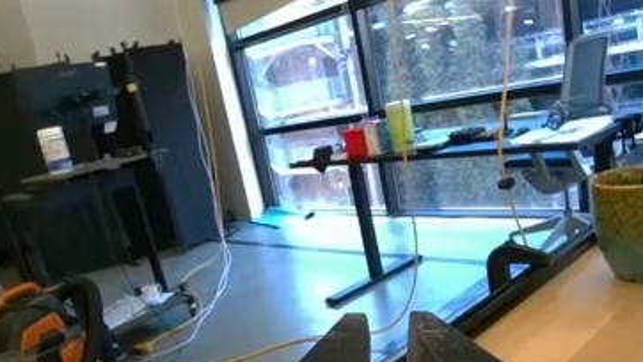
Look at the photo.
| depth at point (524, 77) (feet) | 10.9 |
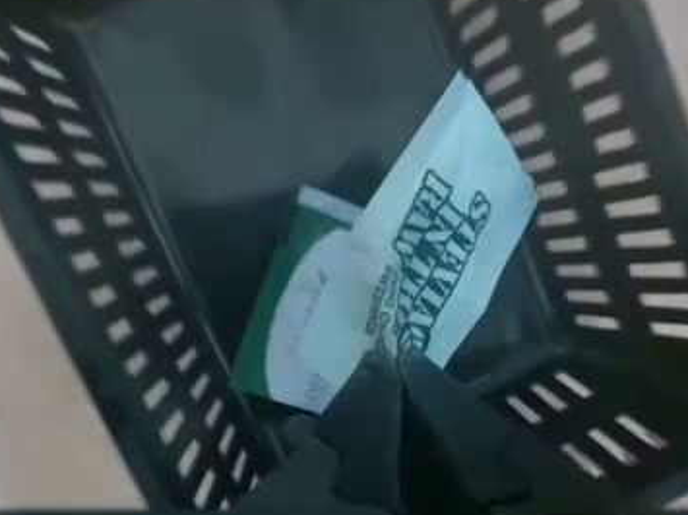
| depth at point (49, 130) (feet) | 0.4 |
